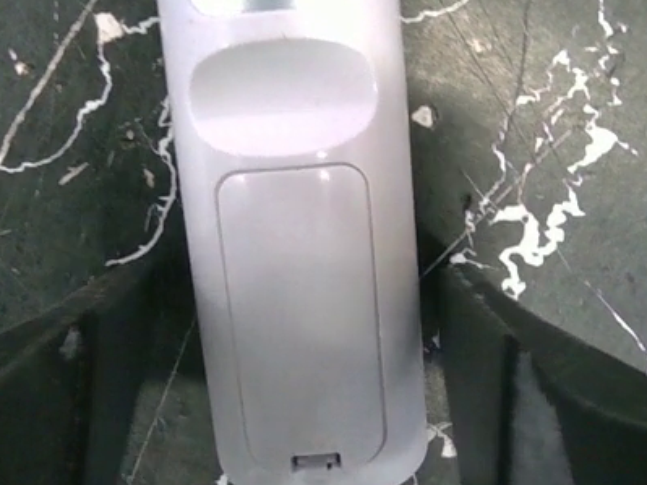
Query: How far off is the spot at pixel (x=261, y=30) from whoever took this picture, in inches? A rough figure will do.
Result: 5 in
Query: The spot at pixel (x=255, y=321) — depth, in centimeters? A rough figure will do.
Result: 14 cm
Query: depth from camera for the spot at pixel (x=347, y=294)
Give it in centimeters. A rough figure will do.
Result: 13 cm
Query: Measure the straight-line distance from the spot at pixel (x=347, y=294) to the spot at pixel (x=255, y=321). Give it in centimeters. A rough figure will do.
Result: 2 cm
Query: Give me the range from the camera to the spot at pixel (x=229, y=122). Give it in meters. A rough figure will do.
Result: 0.13 m
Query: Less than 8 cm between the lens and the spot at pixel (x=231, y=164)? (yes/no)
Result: no
